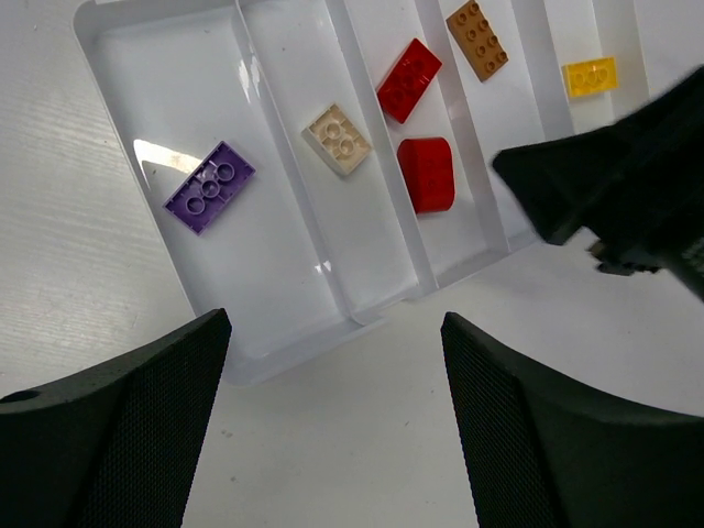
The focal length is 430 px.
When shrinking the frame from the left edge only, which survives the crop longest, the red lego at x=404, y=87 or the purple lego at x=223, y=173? the red lego
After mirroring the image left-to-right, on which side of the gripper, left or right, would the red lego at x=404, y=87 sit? left
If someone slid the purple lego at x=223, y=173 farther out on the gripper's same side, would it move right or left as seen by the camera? left
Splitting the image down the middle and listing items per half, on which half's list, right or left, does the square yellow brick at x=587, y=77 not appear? left
